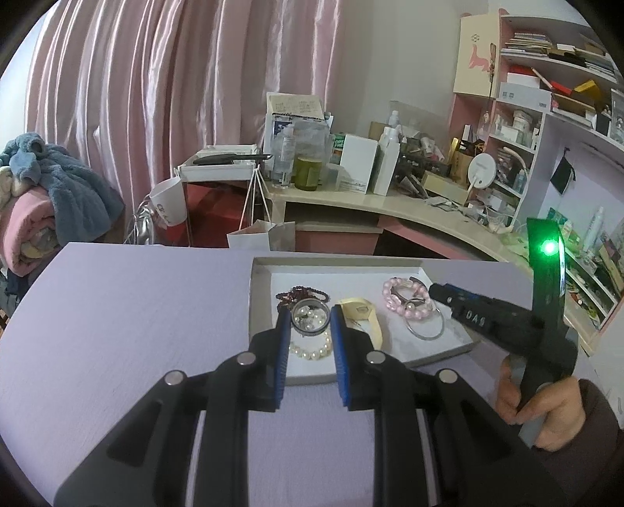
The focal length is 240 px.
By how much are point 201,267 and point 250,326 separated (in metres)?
0.153

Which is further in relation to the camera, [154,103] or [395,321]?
[154,103]

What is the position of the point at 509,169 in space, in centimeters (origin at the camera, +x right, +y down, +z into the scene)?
(87.1, -37.5, 73.2)

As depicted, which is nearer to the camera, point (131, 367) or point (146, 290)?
point (131, 367)

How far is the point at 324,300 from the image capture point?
0.321 m

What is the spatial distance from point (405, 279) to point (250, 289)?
0.235 meters

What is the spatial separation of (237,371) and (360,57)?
3.794 ft

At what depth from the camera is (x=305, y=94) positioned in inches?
32.85

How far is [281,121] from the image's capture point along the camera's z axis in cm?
67.8

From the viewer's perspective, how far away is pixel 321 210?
777 mm

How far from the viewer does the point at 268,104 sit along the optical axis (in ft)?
2.165

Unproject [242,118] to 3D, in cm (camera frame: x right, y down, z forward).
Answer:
(-27.1, -54.0, 81.6)

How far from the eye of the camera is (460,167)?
0.934 m

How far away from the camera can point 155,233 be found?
663 mm

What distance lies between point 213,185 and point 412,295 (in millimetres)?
715

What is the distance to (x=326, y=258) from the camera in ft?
1.202

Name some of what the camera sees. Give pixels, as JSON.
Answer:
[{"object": "silver ring", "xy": [309, 318]}]

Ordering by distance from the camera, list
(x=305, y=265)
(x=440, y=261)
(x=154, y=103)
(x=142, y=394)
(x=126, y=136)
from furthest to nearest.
(x=126, y=136) > (x=154, y=103) > (x=440, y=261) > (x=305, y=265) > (x=142, y=394)
